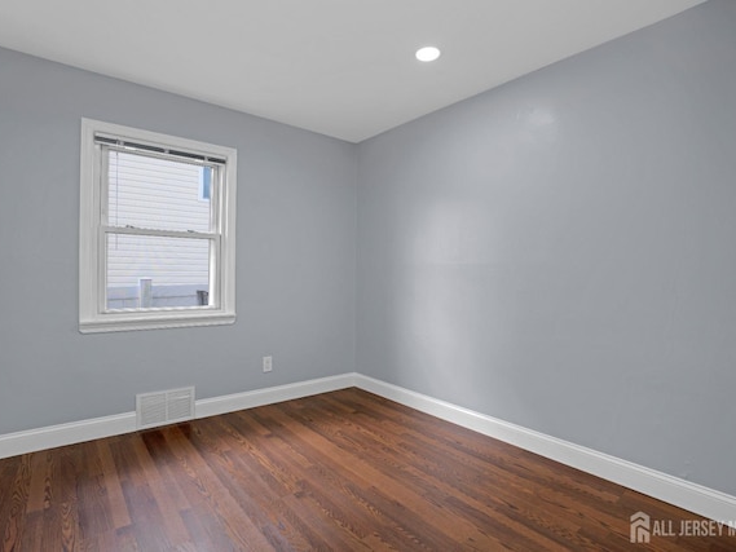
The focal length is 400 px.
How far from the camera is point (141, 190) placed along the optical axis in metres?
3.00

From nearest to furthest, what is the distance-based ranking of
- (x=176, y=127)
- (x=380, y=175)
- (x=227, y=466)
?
1. (x=227, y=466)
2. (x=176, y=127)
3. (x=380, y=175)

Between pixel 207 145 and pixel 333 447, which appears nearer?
pixel 333 447

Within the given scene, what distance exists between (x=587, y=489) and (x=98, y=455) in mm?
2937

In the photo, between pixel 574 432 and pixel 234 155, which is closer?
pixel 574 432

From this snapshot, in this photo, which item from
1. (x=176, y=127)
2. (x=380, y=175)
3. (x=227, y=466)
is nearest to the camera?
(x=227, y=466)

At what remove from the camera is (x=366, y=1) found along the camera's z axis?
6.68 feet

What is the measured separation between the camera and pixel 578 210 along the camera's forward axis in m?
2.53

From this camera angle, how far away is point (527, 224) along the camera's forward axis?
2.79m

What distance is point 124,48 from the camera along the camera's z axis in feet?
7.98

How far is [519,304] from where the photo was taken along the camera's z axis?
283 cm

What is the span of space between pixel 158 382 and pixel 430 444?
207 cm

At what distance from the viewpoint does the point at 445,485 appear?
2270 millimetres

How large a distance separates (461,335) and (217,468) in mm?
1952

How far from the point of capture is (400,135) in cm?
372

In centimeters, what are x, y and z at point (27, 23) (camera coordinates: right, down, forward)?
(-192, -142, 219)

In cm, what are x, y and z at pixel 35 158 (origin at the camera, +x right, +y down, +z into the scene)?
(-215, -76, 251)

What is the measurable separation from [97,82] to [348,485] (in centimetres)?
312

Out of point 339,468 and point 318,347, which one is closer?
point 339,468

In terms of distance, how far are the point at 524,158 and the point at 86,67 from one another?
120 inches

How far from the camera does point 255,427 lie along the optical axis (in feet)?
9.94

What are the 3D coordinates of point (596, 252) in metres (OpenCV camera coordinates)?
(1.37, -0.14, 2.45)

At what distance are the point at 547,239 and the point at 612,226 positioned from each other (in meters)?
0.38
